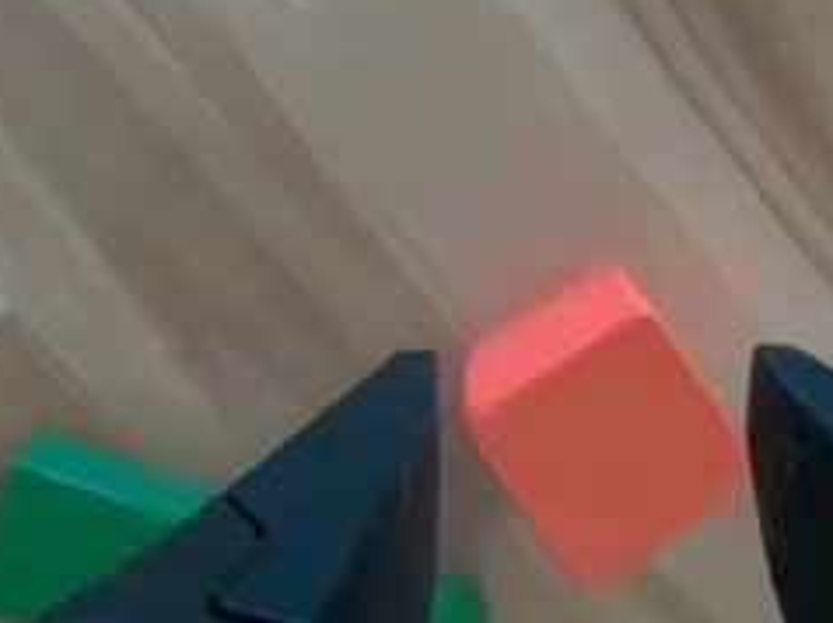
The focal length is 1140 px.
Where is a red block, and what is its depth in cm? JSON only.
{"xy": [593, 411], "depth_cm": 15.0}
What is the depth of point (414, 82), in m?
0.17
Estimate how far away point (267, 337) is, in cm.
17.9
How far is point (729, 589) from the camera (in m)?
0.19
